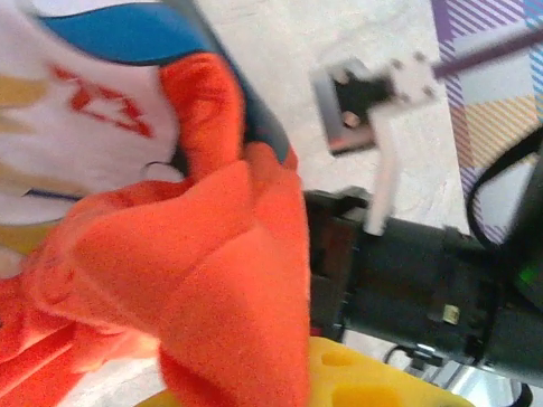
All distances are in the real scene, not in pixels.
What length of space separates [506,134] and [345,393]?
0.570 meters

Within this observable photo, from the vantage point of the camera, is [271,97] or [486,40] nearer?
[271,97]

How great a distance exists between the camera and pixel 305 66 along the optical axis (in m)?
0.363

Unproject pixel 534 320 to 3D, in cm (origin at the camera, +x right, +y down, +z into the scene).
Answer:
(10.0, 4.5, 16.2)

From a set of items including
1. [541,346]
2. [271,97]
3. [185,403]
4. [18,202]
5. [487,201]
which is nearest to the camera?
[185,403]

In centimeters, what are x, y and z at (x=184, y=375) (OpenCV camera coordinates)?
(-1.4, 2.8, 7.2)

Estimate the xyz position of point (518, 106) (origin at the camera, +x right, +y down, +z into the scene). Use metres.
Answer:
(0.306, -0.120, 0.522)

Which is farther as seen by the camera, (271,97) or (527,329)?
(271,97)

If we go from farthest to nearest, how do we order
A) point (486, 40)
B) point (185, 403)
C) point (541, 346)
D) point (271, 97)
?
point (486, 40) → point (271, 97) → point (541, 346) → point (185, 403)

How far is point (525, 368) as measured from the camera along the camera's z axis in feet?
0.546

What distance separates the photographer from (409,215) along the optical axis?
0.466m

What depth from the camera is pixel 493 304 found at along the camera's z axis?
0.554 feet

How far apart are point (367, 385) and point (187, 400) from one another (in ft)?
0.092

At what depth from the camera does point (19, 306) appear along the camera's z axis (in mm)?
216

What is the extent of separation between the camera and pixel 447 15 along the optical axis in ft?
1.783

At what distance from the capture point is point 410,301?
17.8cm

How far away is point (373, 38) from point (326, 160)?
0.139m

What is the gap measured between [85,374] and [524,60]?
1.776 feet

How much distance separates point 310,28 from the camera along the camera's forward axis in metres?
0.367

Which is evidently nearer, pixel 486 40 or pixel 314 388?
pixel 314 388

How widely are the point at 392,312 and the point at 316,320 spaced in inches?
1.33

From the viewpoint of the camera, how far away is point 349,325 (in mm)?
194

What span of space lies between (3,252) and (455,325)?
0.202 m
